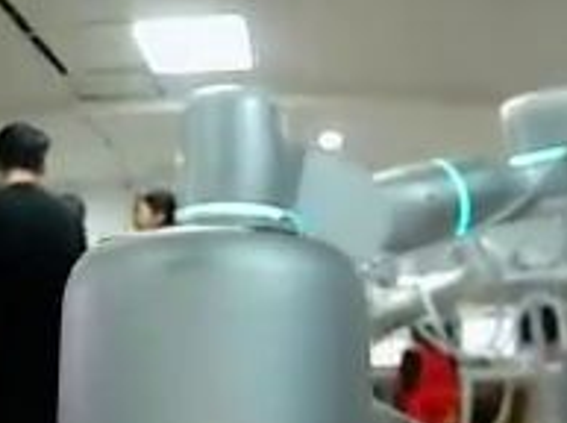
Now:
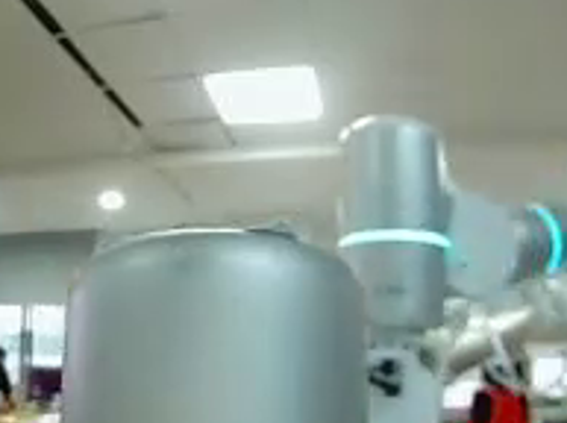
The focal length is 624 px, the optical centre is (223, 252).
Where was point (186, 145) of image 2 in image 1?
[113, 94]
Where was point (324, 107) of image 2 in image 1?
[254, 58]
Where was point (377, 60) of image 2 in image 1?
[312, 12]
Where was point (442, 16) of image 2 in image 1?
out of view
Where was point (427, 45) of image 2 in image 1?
out of view
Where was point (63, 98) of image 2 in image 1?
out of view
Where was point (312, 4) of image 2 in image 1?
out of view
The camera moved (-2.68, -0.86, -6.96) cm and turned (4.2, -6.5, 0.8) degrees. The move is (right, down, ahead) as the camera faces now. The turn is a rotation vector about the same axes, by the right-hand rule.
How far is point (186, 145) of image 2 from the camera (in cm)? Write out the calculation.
In image 1: (113, 94)
Lens distortion: too large to triangulate
Depth ~ 423.0 cm
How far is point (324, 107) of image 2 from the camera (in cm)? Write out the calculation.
In image 1: (254, 58)
Lens distortion: too large to triangulate
Depth ~ 364.3 cm
